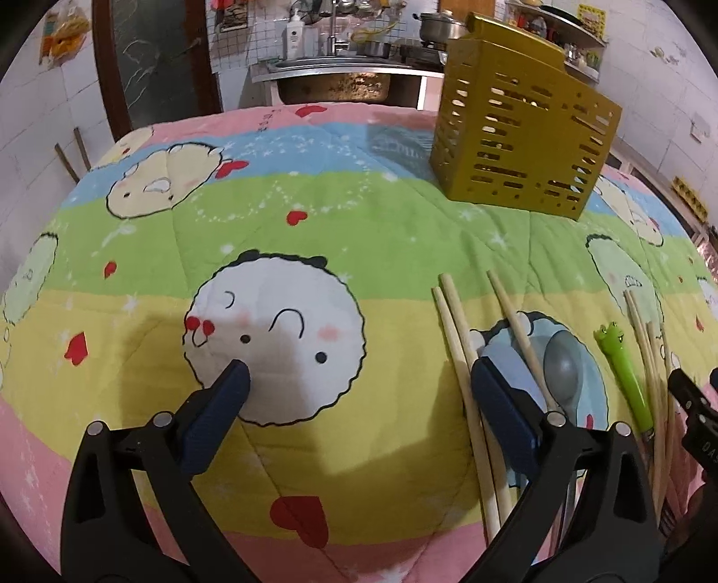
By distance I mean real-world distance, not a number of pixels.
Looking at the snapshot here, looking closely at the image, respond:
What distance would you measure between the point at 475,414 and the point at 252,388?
0.322 feet

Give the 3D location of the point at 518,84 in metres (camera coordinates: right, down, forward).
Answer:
(0.108, -0.135, 0.127)

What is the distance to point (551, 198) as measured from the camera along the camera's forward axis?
19.5 centimetres

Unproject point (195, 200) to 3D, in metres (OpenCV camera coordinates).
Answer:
(-0.131, -0.068, 0.187)

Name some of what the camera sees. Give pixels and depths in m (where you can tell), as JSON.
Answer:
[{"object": "kitchen sink", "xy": [332, 85], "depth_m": 0.804}, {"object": "mustard slotted utensil holder", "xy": [521, 135], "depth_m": 0.156}, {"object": "metal spoon", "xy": [563, 368], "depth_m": 0.109}, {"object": "colourful cartoon quilt", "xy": [314, 233], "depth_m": 0.168}, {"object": "green frog-handled utensil", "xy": [626, 372]}]

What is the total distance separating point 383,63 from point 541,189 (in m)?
1.011

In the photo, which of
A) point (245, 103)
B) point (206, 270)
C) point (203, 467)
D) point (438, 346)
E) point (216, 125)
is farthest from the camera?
point (245, 103)

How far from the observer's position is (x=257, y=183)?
0.656ft

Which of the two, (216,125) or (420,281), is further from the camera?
(216,125)

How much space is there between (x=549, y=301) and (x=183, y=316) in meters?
0.214

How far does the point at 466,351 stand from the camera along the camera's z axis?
0.125 m

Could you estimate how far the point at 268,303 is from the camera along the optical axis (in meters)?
0.136

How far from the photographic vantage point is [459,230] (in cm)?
17.8

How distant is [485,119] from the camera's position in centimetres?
15.2

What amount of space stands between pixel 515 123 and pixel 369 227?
5.25 inches

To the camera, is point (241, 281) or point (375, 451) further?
point (241, 281)

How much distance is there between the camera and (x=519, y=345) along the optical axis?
0.126 meters

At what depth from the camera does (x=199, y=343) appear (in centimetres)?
11.9
